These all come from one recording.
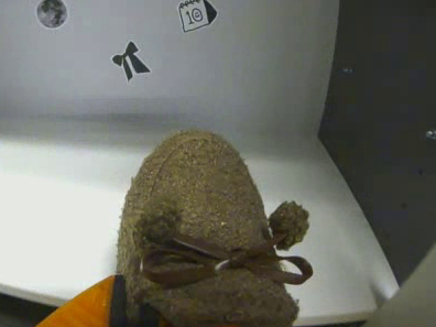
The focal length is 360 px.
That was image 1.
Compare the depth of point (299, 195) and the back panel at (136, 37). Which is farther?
The back panel at (136, 37).
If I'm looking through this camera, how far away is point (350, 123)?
13.4 inches.
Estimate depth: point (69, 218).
10.1 inches.
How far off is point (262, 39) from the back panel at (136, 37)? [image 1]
5.7 inches.
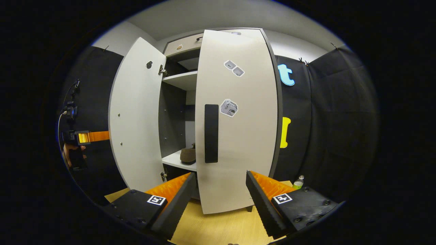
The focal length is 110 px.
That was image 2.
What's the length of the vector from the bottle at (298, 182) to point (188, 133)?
32.2 inches.
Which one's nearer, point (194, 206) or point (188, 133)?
Point (194, 206).
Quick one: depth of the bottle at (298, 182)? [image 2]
16.5 inches.
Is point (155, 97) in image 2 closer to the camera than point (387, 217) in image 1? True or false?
False.
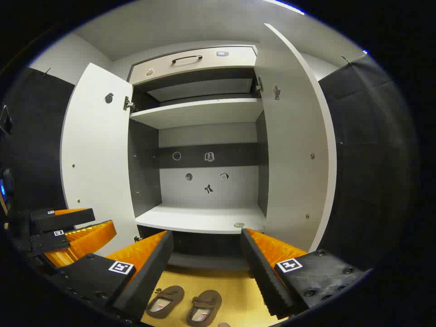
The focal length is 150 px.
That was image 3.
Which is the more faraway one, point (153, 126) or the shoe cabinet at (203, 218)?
Point (153, 126).
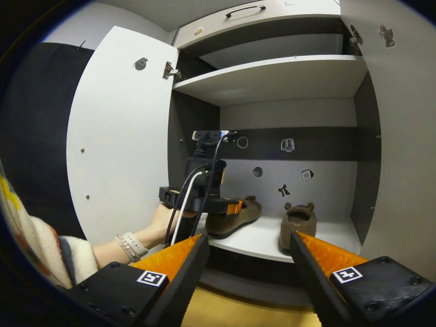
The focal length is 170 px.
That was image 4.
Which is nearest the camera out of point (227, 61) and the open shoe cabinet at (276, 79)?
The open shoe cabinet at (276, 79).
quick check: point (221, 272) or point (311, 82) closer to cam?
Point (311, 82).
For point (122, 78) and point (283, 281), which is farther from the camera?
Point (283, 281).
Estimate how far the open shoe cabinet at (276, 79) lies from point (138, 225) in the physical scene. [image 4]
20.9 inches.
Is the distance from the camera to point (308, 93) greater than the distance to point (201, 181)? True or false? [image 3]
False.
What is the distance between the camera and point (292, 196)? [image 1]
12.4 inches.
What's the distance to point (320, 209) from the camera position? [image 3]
6.0 inches.
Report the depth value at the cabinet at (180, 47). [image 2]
15.9 inches.
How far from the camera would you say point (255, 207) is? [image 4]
19.0 inches.
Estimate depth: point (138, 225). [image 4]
13.9 inches.
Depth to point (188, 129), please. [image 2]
28.7 inches.
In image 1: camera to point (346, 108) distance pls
13.8 inches.
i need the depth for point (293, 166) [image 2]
32.6 inches.
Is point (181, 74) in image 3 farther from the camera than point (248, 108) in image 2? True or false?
True.
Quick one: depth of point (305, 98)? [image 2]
29.9 inches.
